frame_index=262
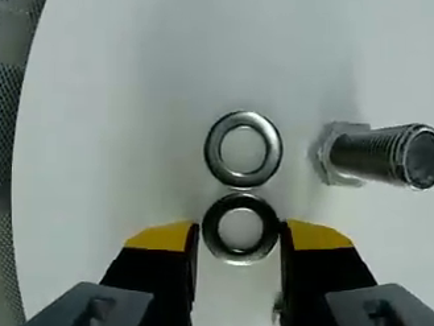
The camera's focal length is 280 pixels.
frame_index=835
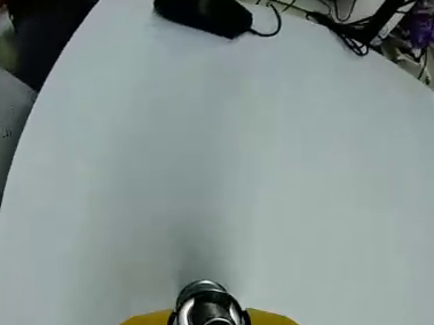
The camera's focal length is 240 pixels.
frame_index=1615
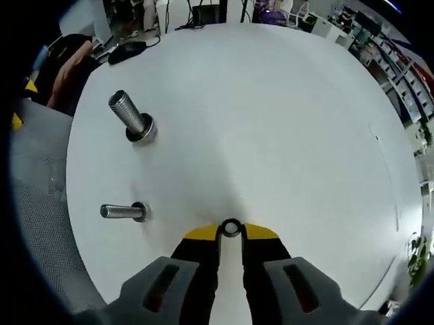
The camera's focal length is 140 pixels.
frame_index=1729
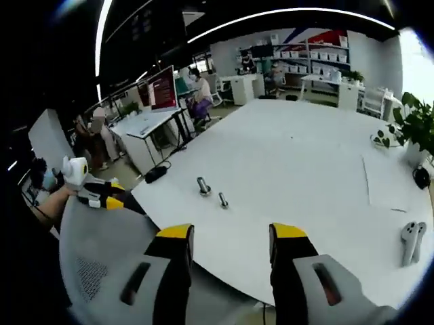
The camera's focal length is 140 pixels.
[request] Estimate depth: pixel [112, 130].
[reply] around 236.2 centimetres
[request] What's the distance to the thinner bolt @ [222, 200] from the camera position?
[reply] around 37.3 centimetres
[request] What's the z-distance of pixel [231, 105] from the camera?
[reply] around 376.9 centimetres
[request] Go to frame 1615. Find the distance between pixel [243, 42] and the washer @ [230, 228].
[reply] around 35.6 centimetres
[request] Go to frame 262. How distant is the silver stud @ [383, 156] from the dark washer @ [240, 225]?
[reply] around 8.1 centimetres
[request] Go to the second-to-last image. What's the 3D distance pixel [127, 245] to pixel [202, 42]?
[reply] around 38.8 centimetres
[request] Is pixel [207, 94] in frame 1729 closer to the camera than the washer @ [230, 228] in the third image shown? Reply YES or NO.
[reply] NO
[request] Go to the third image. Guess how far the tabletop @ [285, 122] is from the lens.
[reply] around 17.3 centimetres
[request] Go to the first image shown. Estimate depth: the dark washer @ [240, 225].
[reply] around 13.9 centimetres
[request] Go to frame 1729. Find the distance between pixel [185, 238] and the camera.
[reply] around 8.3 centimetres
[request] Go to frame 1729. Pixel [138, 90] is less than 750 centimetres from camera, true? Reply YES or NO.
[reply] YES
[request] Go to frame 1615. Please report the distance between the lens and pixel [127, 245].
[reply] around 11.3 centimetres
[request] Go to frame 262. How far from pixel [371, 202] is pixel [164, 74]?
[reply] around 13.1 centimetres
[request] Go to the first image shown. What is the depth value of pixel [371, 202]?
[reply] around 13.5 centimetres
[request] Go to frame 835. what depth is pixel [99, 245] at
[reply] around 15.3 centimetres
